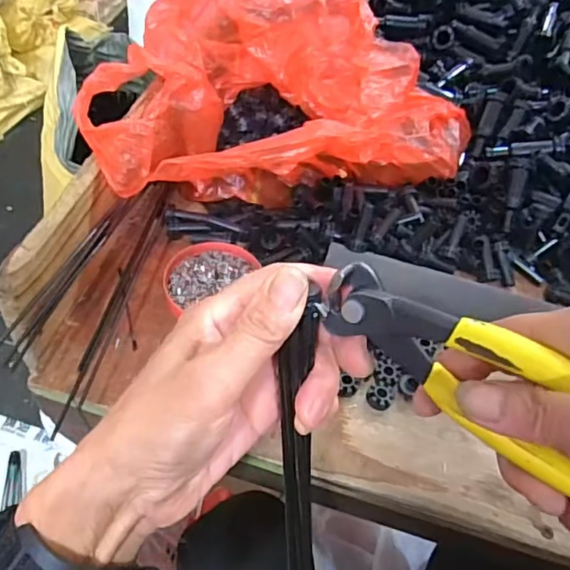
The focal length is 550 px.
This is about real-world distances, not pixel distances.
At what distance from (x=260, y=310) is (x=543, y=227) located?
1.212 ft

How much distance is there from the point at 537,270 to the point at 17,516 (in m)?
0.44

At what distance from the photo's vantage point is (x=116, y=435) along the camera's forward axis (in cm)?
21.3

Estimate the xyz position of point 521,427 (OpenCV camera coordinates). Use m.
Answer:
(0.081, 0.049, 0.194)

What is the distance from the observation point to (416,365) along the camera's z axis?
0.747 ft

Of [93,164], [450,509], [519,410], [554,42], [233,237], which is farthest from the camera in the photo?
[554,42]

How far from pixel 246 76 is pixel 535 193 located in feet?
0.94

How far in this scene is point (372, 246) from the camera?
0.46m

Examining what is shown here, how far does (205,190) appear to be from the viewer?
50.0 cm

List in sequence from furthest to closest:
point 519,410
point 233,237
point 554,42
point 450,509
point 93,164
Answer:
point 554,42, point 233,237, point 93,164, point 450,509, point 519,410

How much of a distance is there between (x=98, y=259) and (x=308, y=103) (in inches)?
8.95

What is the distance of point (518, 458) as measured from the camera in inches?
8.27

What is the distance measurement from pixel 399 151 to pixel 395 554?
69.7cm

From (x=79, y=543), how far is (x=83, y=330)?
23.1 cm

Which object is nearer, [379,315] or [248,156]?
[379,315]

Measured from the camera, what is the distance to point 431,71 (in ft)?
2.11

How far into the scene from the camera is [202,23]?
1.629ft

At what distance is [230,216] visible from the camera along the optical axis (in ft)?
1.62

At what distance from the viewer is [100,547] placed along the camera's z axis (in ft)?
0.72

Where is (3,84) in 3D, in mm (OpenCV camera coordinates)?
(-850, -603, 1641)

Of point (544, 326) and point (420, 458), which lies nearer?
point (544, 326)

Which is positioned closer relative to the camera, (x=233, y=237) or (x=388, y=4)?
(x=233, y=237)

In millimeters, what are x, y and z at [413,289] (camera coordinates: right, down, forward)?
(101, 4, 447)
